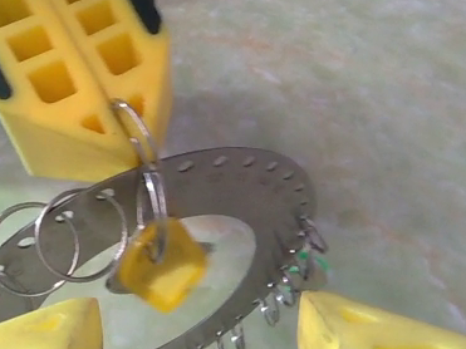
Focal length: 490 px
[request] Lateral shift needed to align the end effector with the yellow key located at [161, 268]?
[reply] 1.0 cm to the left.
[request] What forward advance puts the fingertips level with the yellow key located at [161, 268]?
[reply] 3.3 cm.
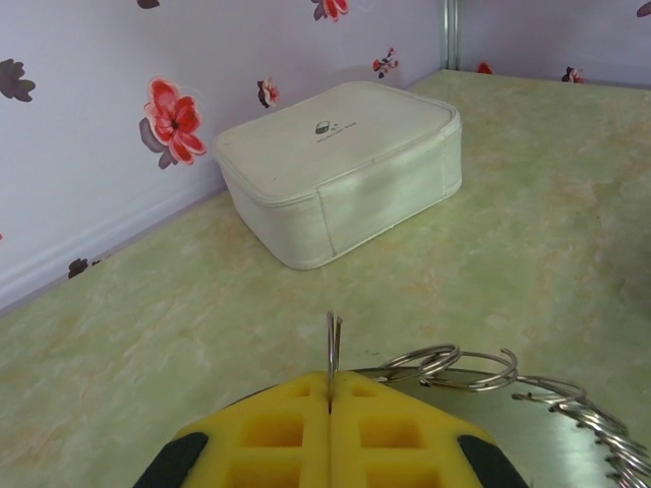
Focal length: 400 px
[request] Lateral shift needed to align the end effector with the white rounded square box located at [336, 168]?
[reply] 0.3 cm to the right.
[request] What forward advance puts the fingertips level with the white rounded square box?
[reply] 31.9 cm.
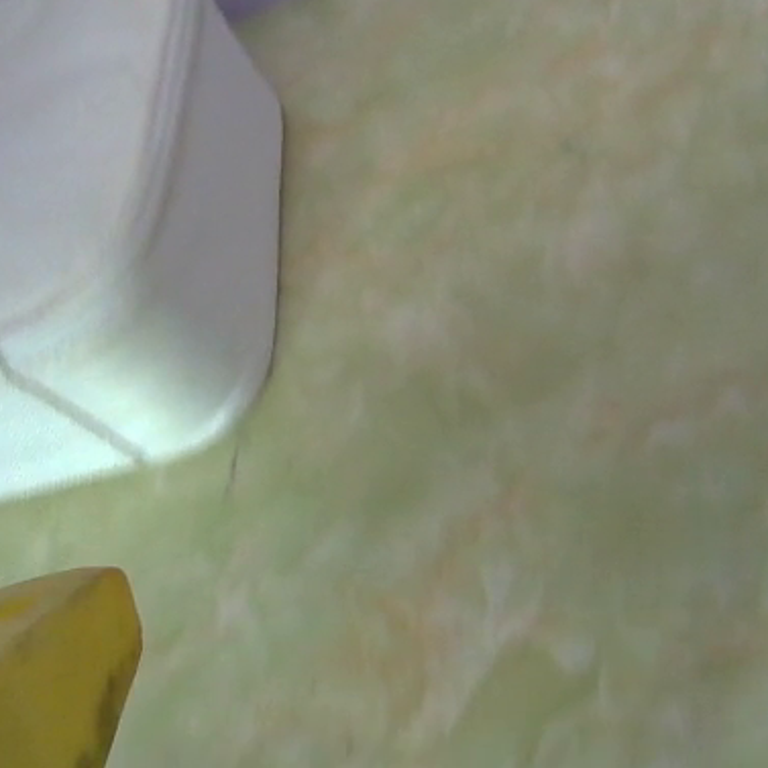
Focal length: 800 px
[request] Lateral shift needed to align the end effector with the white box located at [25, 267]?
[reply] 15.9 cm to the left.
[request] What forward advance puts the fingertips level with the white box?
[reply] 17.1 cm.
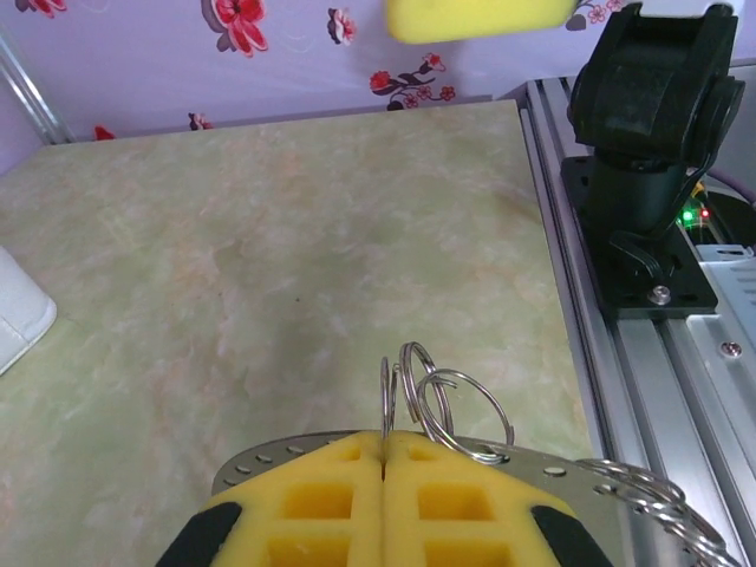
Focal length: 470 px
[request] Lateral shift needed to align the end effector with the aluminium rail located at [662, 390]?
[reply] 16.2 cm to the right.
[request] What forward advance puts the fingertips level with the aluminium rail located at [662, 390]?
[reply] 13.8 cm.
